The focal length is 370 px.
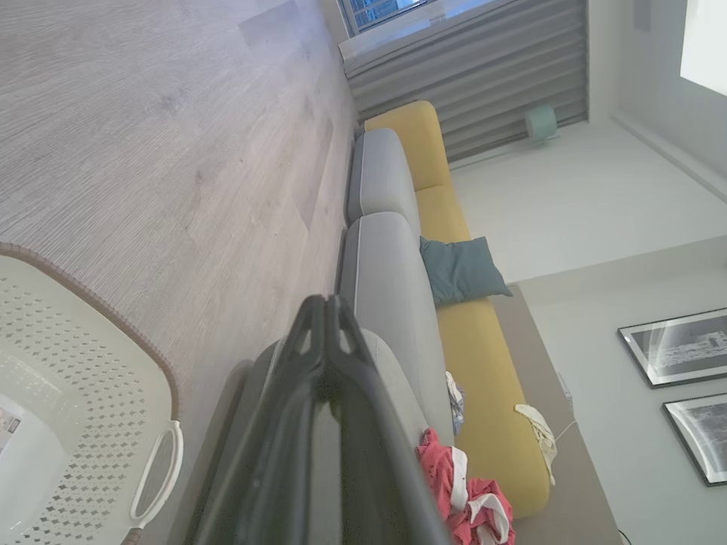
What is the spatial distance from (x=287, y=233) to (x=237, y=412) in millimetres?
678

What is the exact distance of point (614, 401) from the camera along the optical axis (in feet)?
6.530

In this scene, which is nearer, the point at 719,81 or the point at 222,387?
the point at 222,387

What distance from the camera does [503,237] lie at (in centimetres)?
286.1

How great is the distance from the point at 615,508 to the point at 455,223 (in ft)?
5.619

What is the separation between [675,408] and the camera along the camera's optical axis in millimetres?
1876

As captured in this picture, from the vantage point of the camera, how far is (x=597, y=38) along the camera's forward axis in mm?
3166

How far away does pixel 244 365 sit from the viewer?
0.846 metres

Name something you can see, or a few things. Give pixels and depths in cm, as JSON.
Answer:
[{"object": "teal pillow", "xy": [463, 268], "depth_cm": 209.2}]

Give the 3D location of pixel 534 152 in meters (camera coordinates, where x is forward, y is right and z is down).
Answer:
(3.619, 1.628, -1.153)

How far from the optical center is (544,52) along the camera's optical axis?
332.7 centimetres

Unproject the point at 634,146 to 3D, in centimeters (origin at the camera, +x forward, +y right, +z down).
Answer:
(316.0, 226.4, -105.5)

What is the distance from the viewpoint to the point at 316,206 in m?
1.634

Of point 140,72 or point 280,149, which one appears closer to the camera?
point 140,72

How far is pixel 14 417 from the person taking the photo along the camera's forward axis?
0.382m

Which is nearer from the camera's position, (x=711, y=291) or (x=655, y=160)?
(x=711, y=291)

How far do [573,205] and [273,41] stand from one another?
2.420 meters

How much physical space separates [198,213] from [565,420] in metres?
1.761
